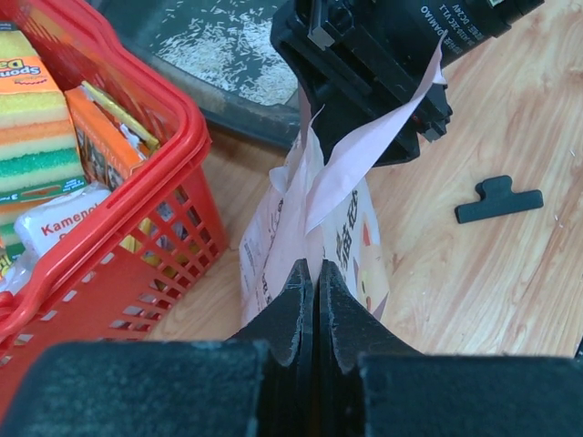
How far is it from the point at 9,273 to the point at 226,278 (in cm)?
19.2

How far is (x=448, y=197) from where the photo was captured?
1.470ft

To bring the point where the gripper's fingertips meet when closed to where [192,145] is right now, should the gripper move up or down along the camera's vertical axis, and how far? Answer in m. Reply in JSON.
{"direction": "up", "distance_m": 0.060}

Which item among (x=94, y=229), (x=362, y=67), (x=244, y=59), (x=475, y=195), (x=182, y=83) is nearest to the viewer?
(x=362, y=67)

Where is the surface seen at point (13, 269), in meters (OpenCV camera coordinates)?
(-0.231, 0.043, 0.342)

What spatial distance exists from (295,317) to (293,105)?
1.201 ft

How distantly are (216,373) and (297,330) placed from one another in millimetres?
52

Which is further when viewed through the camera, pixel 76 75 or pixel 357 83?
pixel 76 75

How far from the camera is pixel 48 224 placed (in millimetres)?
303

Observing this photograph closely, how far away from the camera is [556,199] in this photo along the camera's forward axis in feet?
1.422

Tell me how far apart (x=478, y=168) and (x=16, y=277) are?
1.563 feet

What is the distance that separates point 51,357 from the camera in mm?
34

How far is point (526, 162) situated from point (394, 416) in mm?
511

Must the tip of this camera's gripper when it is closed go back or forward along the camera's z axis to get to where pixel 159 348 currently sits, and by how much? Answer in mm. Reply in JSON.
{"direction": "back", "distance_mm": 115}

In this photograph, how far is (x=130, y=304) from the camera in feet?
1.089

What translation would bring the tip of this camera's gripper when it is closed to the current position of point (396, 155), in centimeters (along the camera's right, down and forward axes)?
(5.0, -5.5, 7.0)

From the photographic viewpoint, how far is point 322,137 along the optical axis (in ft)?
0.713

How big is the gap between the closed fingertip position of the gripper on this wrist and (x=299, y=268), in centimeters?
1.8

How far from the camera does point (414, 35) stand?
16.3cm

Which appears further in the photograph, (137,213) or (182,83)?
(182,83)

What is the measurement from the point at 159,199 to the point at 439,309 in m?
0.312

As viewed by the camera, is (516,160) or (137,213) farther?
(516,160)

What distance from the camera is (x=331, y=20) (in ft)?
0.489

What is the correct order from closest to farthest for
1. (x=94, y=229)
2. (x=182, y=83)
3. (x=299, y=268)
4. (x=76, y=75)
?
(x=299, y=268), (x=94, y=229), (x=76, y=75), (x=182, y=83)

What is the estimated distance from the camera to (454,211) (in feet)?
1.448

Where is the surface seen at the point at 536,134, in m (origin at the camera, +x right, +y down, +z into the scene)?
(0.302, -0.104, 0.464)

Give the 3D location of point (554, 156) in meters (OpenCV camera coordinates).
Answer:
(0.318, -0.076, 0.452)
